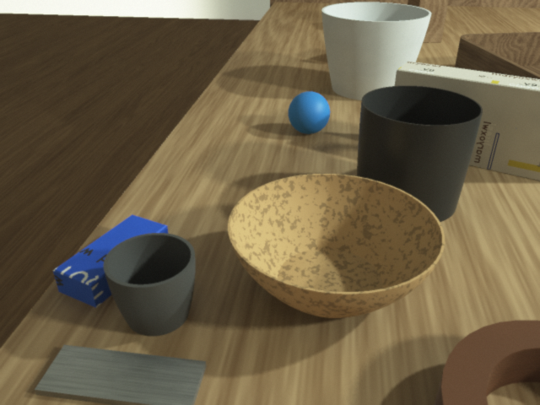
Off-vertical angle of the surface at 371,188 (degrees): 16
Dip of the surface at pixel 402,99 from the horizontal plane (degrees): 89
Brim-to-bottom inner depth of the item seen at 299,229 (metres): 0.042
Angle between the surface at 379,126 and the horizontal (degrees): 89
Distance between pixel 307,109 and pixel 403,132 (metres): 0.169
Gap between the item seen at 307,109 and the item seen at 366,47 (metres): 0.092
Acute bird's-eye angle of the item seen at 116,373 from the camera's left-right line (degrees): 8
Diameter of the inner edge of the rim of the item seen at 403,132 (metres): 0.083
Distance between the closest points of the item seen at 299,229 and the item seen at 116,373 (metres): 0.048
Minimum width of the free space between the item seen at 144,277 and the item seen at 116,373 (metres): 0.014
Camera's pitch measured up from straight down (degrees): 59
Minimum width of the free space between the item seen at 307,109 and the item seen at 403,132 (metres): 0.091
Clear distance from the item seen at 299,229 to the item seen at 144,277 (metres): 0.020
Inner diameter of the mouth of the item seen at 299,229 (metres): 0.121
